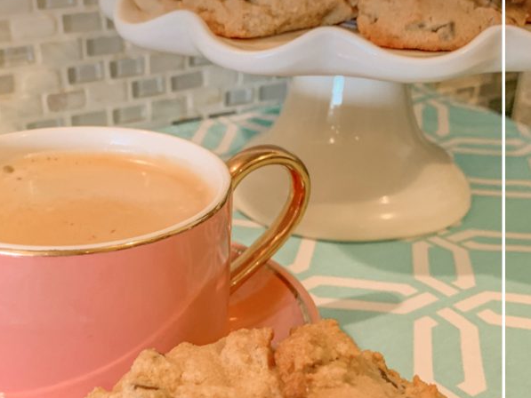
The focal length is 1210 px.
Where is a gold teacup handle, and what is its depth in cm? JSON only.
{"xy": [283, 217], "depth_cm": 41.6}
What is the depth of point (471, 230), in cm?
51.2
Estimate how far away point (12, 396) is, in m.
0.350
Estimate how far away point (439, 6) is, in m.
0.450
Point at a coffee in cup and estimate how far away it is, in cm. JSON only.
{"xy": [73, 199], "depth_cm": 38.0}
